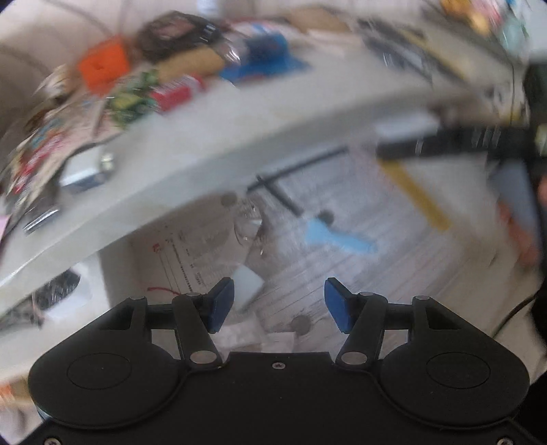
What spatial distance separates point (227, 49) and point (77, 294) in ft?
0.994

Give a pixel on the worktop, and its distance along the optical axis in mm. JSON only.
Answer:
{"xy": [259, 113], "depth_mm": 167}

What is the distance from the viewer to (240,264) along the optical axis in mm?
255

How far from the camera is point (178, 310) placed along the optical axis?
0.083 meters

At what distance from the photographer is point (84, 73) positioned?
8.54 inches

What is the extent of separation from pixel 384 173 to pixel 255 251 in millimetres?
193

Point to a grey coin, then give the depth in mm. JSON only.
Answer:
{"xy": [301, 323], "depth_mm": 221}

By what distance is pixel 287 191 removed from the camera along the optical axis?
30.0cm

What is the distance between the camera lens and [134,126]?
0.559 ft

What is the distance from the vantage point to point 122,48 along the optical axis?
22.6cm

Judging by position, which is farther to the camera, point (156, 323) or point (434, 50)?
point (434, 50)

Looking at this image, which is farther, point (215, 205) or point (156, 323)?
point (215, 205)

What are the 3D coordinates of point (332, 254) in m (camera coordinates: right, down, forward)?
(0.055, 0.033, 0.256)

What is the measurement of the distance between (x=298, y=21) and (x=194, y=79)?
0.233 metres

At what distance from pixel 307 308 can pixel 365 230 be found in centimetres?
10.7

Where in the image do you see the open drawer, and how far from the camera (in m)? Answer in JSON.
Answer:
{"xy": [342, 270], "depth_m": 0.247}

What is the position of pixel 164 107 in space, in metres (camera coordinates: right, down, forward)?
(-0.091, -0.091, 0.177)

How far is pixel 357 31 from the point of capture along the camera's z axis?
270 millimetres

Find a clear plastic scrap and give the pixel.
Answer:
(247, 227)

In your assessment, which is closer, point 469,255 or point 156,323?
point 156,323

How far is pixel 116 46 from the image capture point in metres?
0.218

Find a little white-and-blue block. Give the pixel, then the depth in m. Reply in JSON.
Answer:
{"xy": [85, 169], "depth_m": 0.126}
